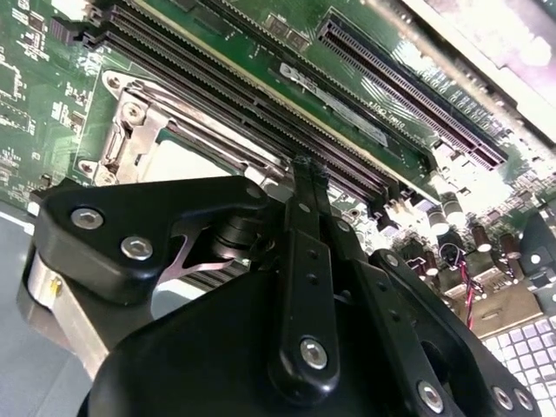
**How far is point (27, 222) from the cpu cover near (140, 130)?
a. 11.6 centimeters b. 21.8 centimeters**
a.

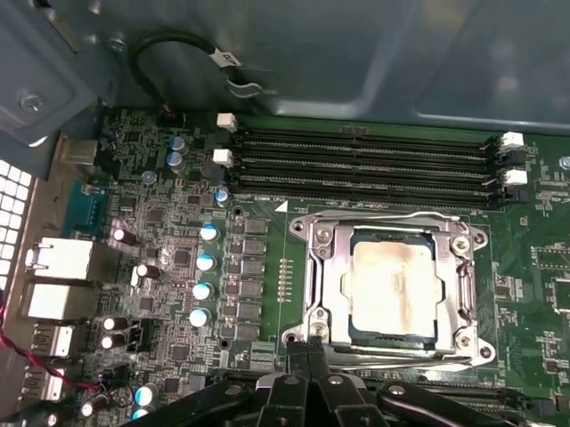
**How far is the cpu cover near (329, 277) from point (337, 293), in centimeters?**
0.8 centimeters

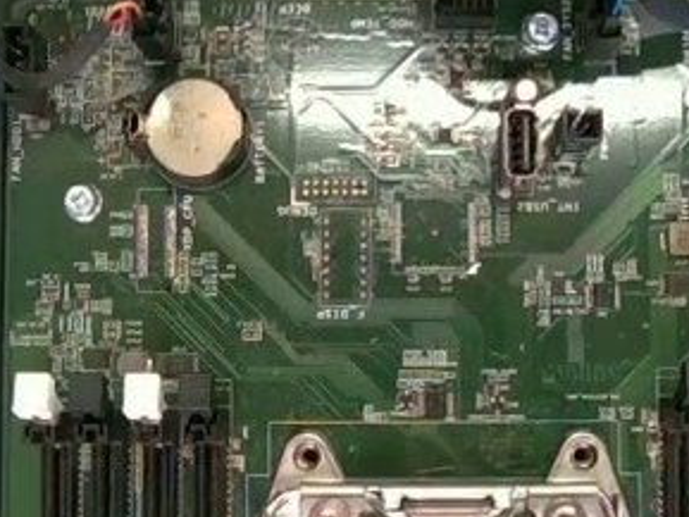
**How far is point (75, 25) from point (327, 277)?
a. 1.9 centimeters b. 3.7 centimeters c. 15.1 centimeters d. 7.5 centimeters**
d.

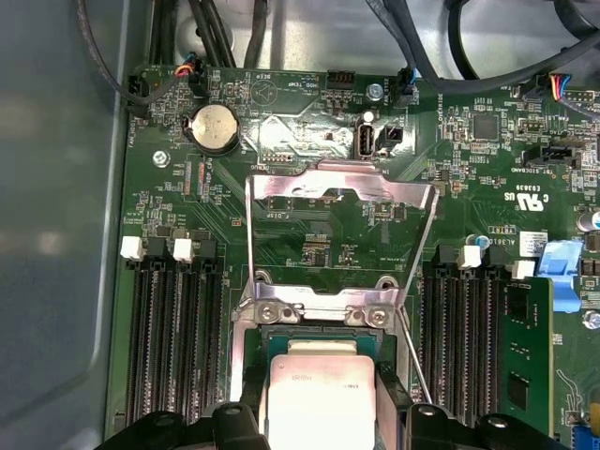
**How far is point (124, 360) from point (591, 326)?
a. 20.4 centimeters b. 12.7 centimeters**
a.

